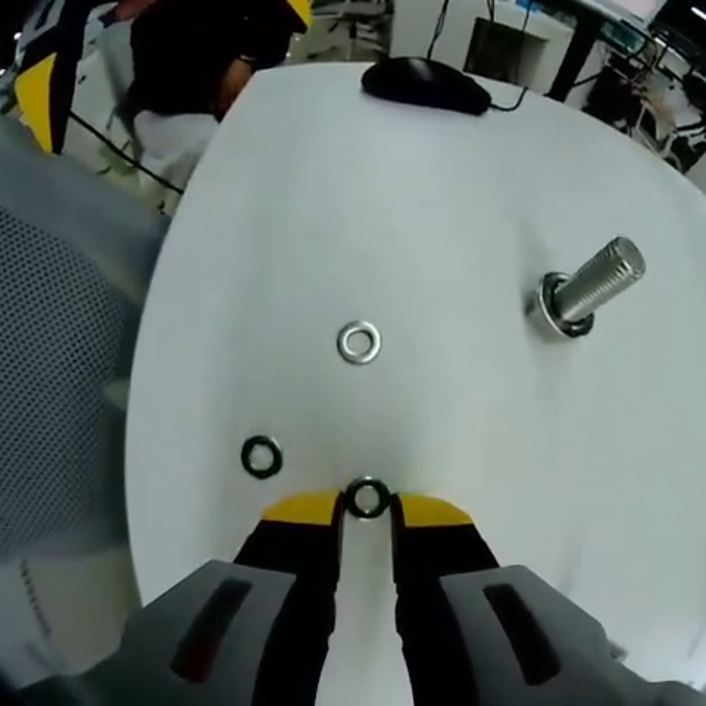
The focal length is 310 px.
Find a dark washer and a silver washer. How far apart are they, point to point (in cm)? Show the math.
Dark washer: pixel (264, 456), depth: about 12.6 cm
Silver washer: pixel (361, 343), depth: about 13.8 cm
Gap across the image: about 6.4 cm
Depth gap = 13.8 - 12.6 = 1.2 cm
Total distance = sqrt(gap across the image^2 + depth gap^2) = sqrt(6.4^2 + 1.2^2) = 6.5 cm
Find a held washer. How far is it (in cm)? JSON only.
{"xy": [366, 497], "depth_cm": 12.2}
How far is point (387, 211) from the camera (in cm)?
15.6
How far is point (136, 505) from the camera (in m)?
0.12
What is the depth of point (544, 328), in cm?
13.9
